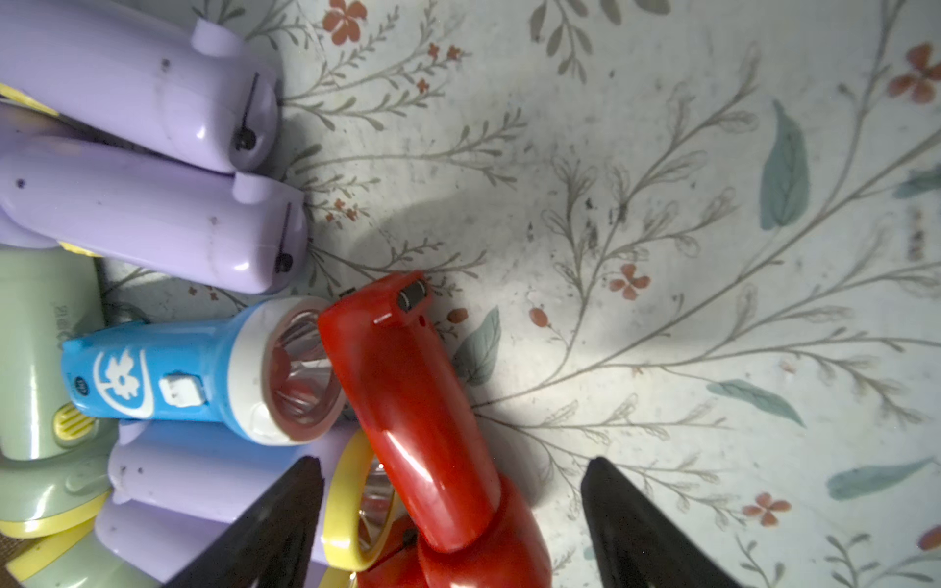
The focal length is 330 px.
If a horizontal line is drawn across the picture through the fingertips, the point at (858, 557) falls below it.
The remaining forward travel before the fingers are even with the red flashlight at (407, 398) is 1.5 centimeters.
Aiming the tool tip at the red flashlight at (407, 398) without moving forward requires 1.6 centimeters to the left and 1.3 centimeters up.
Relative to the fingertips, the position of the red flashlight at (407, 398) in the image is higher.
